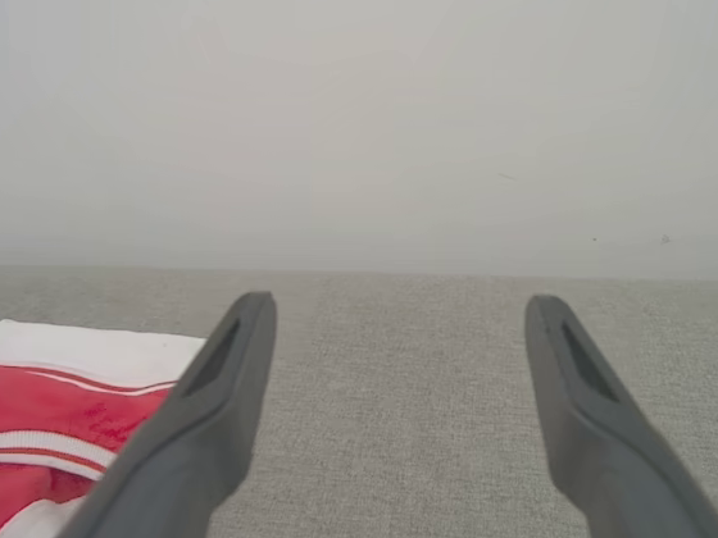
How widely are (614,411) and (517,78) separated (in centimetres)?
49.9

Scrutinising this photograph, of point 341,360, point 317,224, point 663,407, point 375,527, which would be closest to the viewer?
point 375,527

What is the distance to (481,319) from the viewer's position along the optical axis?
0.395 m

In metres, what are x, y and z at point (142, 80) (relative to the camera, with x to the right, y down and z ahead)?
(-0.200, -0.176, 0.587)

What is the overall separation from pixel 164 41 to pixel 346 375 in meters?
0.379

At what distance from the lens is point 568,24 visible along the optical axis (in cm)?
50.5

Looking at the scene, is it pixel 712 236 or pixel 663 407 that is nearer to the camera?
pixel 663 407

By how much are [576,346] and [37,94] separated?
647 mm

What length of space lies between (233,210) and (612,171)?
361mm

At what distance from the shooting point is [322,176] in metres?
0.604

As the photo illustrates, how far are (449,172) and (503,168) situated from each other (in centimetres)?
4.9

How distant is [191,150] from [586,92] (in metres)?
0.369

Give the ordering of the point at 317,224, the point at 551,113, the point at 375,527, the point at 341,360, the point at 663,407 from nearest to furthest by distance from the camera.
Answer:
the point at 375,527 → the point at 663,407 → the point at 341,360 → the point at 551,113 → the point at 317,224

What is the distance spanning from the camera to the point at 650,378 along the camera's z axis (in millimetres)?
332

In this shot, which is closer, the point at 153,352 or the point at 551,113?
the point at 153,352

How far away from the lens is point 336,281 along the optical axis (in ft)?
1.508

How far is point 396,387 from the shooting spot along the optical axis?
34.0 centimetres

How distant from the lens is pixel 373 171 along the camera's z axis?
0.593 meters

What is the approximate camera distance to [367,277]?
1.514 ft

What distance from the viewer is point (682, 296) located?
407 millimetres

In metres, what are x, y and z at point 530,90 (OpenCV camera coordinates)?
(0.150, -0.155, 0.536)

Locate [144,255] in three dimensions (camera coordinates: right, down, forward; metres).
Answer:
(-0.222, -0.015, 0.677)

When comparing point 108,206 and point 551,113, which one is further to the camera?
point 108,206
